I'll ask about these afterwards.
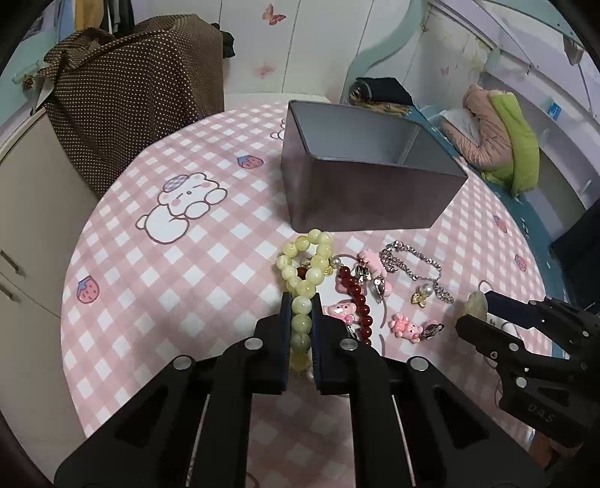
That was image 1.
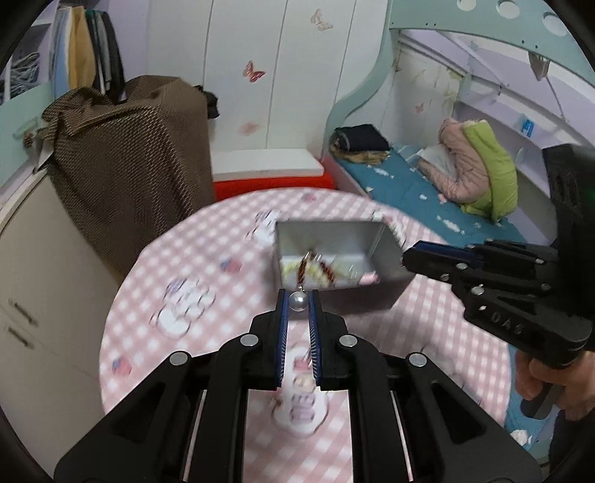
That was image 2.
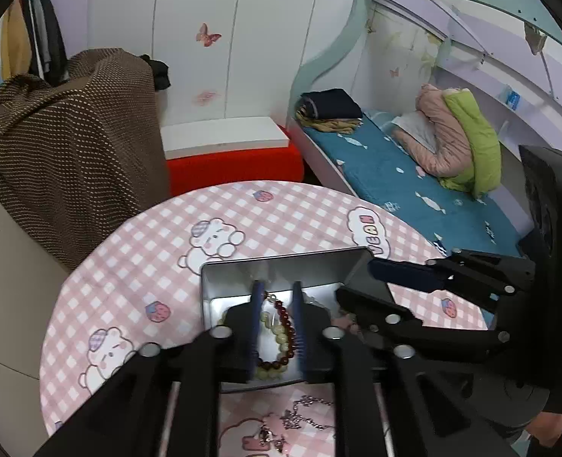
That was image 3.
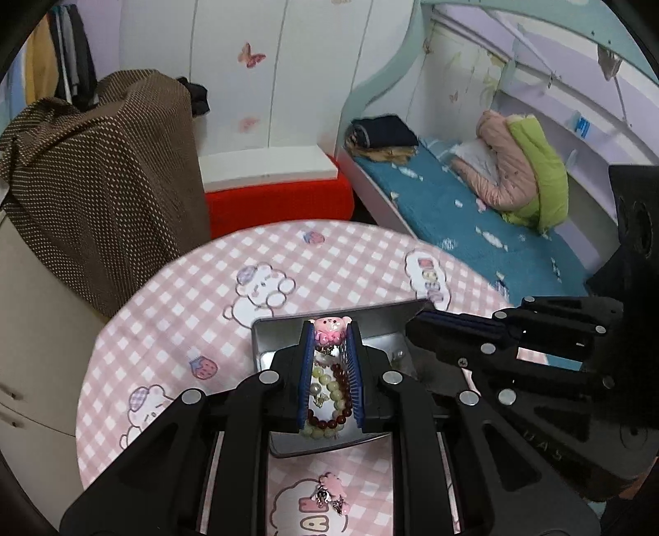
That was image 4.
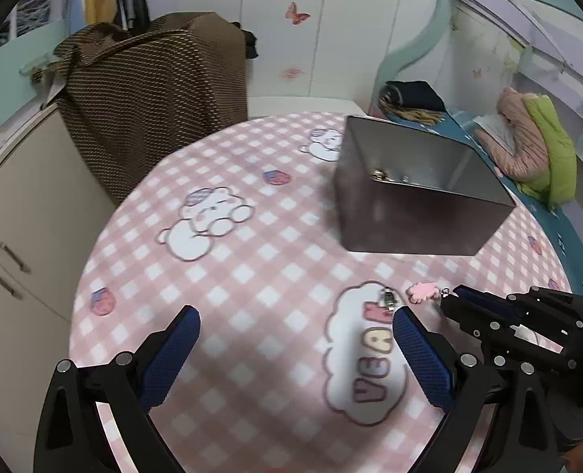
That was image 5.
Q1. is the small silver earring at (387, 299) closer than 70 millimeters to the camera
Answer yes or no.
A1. no

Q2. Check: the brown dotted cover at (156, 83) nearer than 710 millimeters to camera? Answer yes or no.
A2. yes

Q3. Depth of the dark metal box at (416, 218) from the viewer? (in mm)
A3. 149

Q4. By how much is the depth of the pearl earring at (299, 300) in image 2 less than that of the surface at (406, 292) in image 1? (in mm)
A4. 31

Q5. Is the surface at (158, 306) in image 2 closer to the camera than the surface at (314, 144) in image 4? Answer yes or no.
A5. yes

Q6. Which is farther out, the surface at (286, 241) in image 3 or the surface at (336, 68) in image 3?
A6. surface at (336, 68) in image 3

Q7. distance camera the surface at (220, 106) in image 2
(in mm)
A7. 1074

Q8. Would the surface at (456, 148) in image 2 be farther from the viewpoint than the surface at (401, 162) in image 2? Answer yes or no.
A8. no

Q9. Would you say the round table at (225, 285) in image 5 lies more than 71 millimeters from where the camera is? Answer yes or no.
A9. yes

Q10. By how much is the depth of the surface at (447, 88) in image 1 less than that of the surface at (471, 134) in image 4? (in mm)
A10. 273

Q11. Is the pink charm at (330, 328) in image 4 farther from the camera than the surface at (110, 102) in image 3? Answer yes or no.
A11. no

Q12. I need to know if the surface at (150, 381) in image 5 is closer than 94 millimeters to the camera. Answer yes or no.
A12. yes

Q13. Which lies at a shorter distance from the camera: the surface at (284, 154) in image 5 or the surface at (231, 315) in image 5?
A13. surface at (231, 315) in image 5

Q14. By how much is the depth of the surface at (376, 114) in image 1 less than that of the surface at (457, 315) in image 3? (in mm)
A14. 38

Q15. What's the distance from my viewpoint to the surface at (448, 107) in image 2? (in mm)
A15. 1356

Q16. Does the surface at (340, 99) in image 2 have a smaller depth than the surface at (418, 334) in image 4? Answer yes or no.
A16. no

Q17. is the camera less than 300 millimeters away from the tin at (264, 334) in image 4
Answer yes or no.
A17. yes

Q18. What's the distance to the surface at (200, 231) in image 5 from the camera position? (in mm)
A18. 183

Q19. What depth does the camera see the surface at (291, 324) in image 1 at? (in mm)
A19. 108

